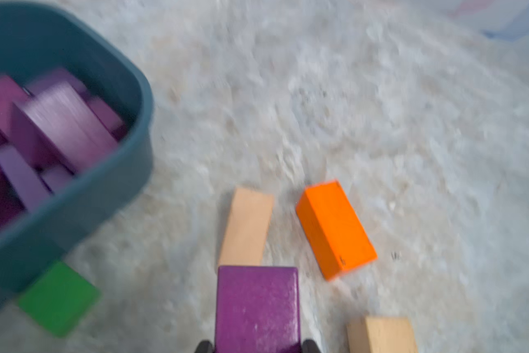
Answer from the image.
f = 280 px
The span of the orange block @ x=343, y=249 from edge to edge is 38 millimetres.
